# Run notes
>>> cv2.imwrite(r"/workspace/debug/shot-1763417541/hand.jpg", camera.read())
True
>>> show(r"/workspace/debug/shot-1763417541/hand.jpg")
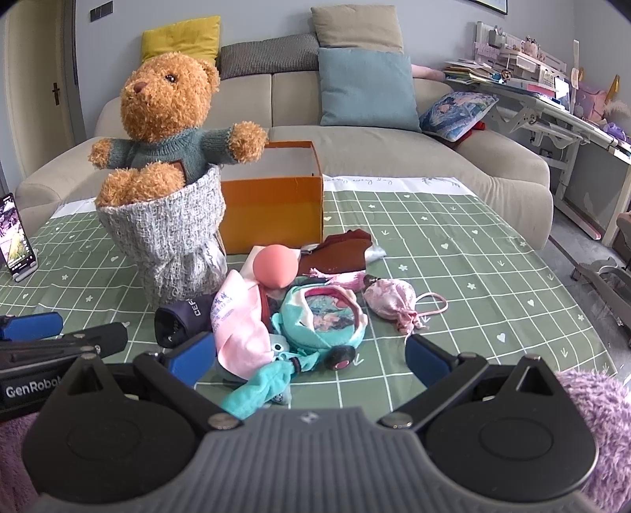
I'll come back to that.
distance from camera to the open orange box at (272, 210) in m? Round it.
0.39
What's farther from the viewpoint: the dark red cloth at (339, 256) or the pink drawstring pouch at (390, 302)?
dark red cloth
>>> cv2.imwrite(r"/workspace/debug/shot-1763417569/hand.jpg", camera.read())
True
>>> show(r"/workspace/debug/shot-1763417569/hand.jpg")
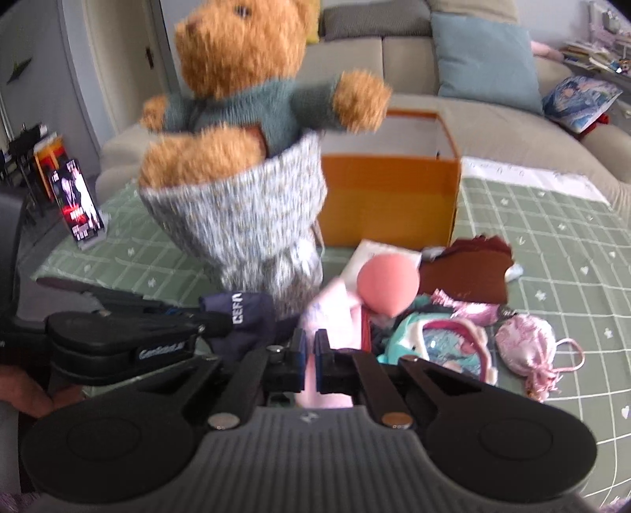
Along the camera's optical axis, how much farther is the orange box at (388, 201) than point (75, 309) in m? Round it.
0.17
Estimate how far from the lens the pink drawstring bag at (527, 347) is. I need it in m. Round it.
0.19
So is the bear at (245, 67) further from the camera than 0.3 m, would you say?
no
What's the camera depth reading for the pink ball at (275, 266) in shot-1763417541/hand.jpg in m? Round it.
0.33
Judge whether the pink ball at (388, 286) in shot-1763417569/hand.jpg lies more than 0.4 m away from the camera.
no
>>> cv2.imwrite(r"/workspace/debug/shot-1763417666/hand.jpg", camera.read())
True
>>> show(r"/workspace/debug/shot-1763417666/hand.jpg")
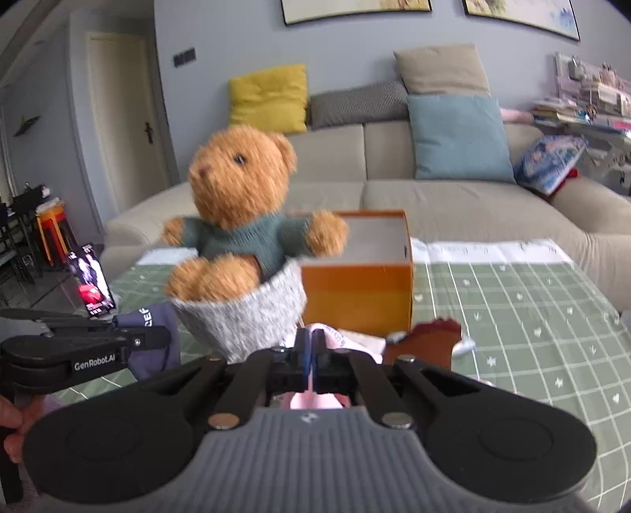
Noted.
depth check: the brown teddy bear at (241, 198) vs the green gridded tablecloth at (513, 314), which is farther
green gridded tablecloth
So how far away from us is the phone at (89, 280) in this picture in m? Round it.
0.49
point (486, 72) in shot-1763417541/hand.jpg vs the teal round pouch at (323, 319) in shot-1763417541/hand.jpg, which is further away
point (486, 72) in shot-1763417541/hand.jpg
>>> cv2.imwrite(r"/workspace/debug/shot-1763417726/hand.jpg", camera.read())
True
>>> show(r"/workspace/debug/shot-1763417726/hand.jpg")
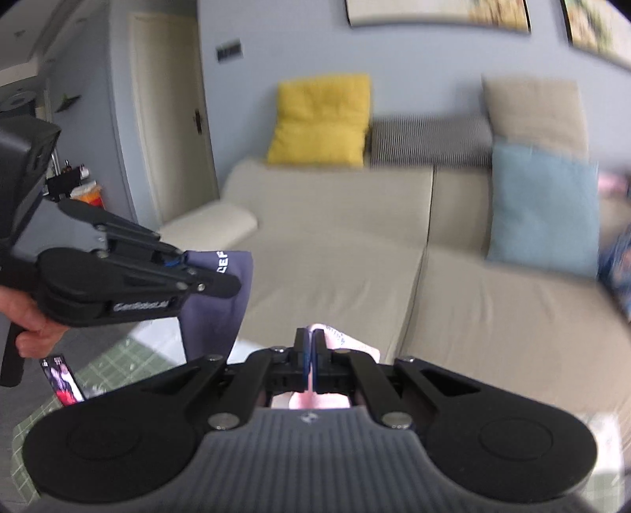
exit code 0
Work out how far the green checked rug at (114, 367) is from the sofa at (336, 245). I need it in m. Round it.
0.79
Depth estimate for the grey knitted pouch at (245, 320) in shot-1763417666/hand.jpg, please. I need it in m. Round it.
0.25
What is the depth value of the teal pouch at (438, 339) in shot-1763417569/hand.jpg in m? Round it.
0.22
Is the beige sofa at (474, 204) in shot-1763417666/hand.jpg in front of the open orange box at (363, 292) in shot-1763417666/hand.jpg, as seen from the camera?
no
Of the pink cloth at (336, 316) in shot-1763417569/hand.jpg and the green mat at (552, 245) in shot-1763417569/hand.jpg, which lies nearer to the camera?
pink cloth
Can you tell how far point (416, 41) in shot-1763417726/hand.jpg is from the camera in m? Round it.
0.87
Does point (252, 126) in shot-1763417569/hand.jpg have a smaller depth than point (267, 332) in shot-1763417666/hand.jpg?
yes
